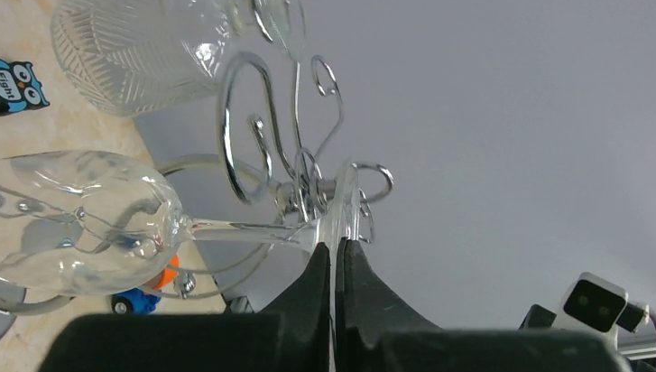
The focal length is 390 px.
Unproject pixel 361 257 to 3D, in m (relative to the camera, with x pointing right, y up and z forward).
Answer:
(0.010, -0.022, 0.120)

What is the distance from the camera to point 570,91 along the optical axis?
582 mm

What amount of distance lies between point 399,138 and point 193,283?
0.42 m

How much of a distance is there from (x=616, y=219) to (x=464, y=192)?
27.5 cm

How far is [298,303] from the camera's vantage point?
0.09 meters

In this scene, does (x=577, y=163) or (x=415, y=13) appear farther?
(x=577, y=163)

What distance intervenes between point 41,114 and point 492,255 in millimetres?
722

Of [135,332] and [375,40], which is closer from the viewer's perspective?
[135,332]

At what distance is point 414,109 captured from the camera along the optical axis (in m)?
0.62

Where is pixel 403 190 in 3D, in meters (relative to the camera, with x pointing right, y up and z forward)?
(0.134, -0.007, 0.685)

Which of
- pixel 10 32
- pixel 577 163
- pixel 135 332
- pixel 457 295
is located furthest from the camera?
pixel 457 295

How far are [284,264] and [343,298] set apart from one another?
2.332 ft

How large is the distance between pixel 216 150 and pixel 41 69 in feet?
0.88

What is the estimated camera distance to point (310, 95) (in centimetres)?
63.5

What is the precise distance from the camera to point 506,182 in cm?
65.7

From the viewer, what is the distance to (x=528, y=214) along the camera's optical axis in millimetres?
677

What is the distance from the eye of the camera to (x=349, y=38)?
593mm

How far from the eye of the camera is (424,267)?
0.75 meters

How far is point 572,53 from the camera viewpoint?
56.1cm

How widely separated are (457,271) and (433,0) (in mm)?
481

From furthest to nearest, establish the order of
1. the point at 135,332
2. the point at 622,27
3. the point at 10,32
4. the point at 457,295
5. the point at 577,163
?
the point at 457,295 → the point at 577,163 → the point at 622,27 → the point at 10,32 → the point at 135,332

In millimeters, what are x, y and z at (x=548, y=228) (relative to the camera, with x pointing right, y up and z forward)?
(398, -77, 686)

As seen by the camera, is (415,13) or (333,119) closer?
(415,13)
